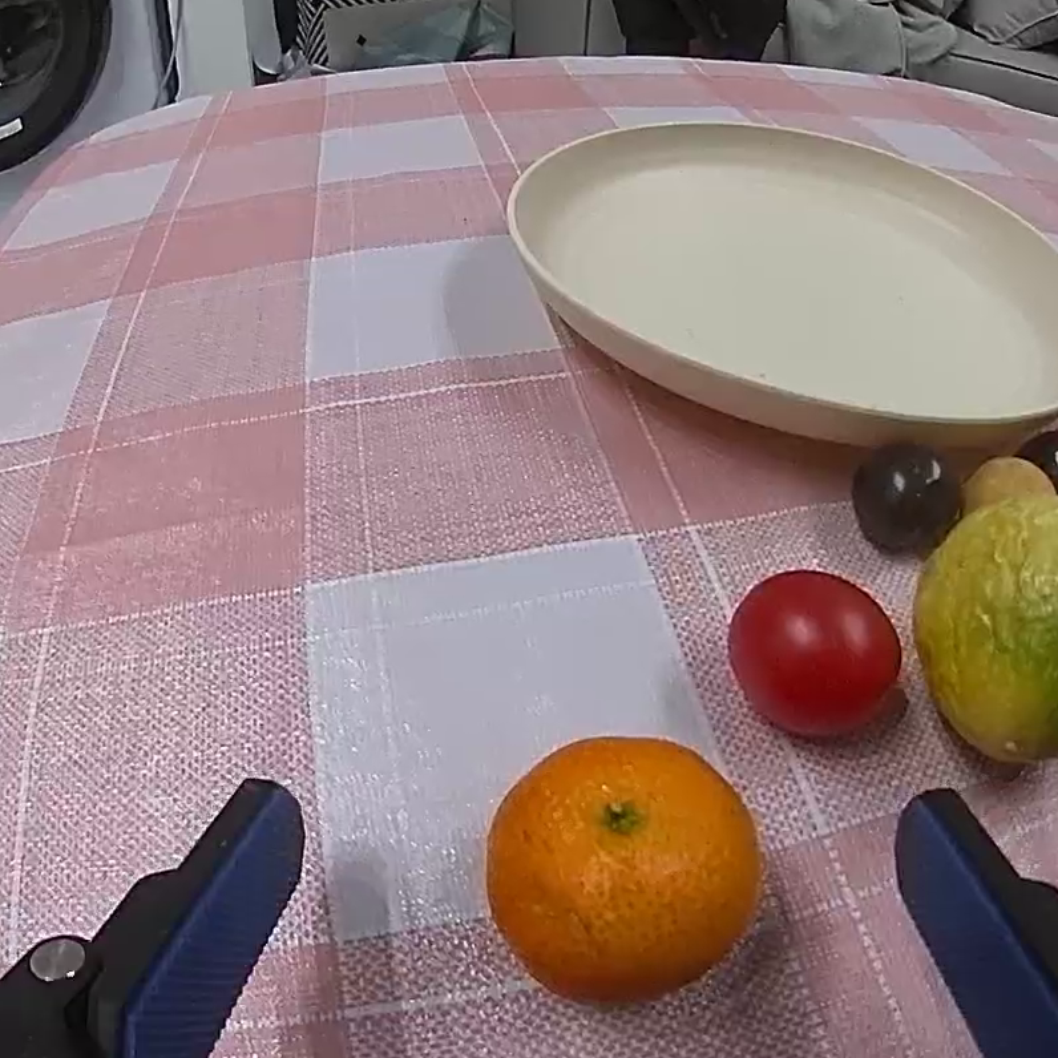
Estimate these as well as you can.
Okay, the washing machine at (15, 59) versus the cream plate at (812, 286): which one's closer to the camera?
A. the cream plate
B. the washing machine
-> A
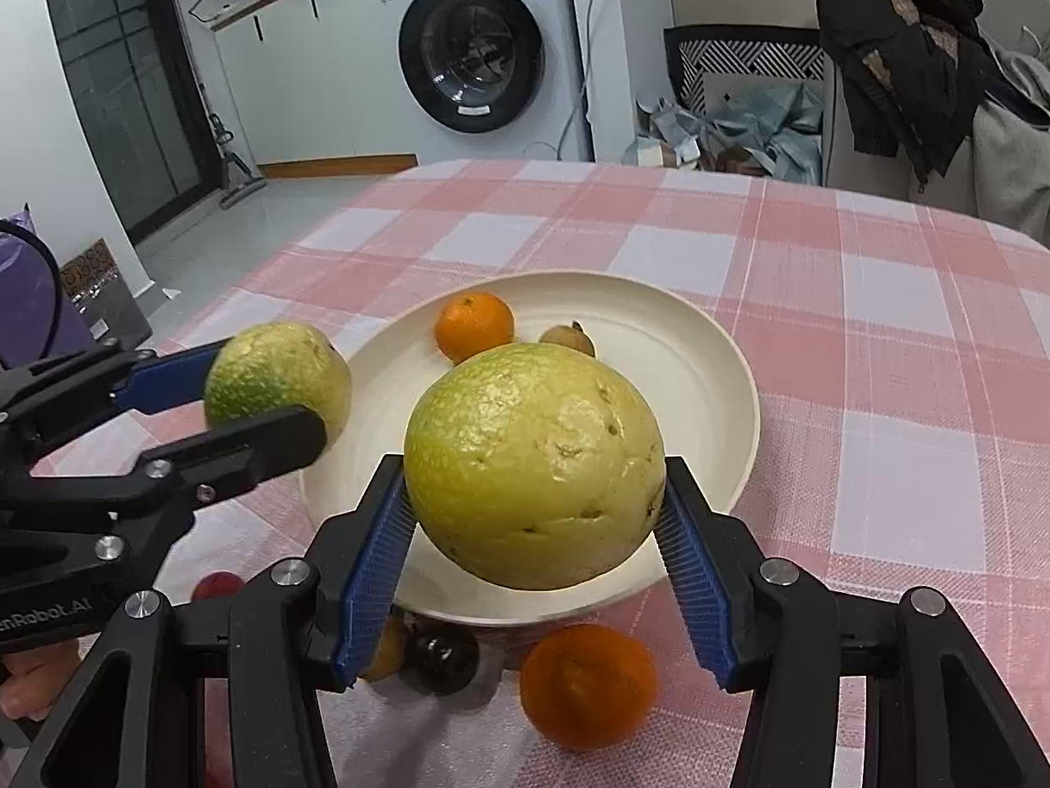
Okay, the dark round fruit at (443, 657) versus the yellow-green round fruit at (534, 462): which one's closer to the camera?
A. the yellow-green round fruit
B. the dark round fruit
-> A
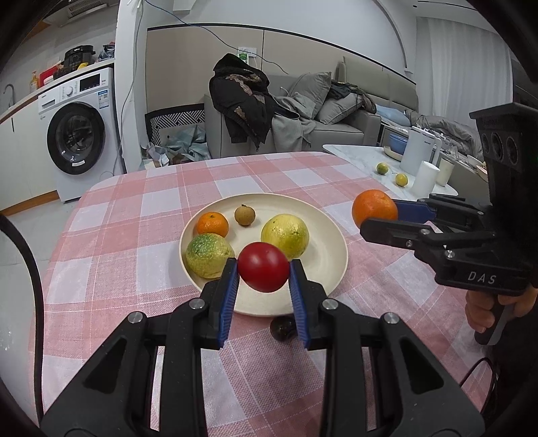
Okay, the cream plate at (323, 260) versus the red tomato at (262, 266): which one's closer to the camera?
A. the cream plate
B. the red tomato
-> B
